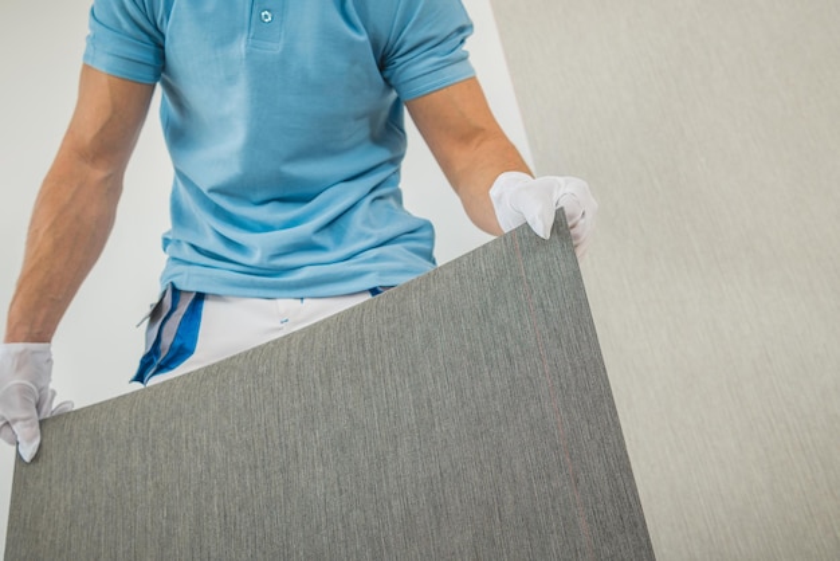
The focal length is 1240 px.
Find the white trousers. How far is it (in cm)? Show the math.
Pixel: (252, 324)
Edges: (150, 377), (371, 291)
Size in the image = √((371 − 150)² + (377 − 291)²) = 237 px
Actual size ≈ 34.8 cm
Distance = focal length × actual size / size in the image = 1240 × 34.8 / 237 = 182.1 cm
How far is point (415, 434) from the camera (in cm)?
141.5
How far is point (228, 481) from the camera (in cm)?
151.1
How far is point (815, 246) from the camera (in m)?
2.144
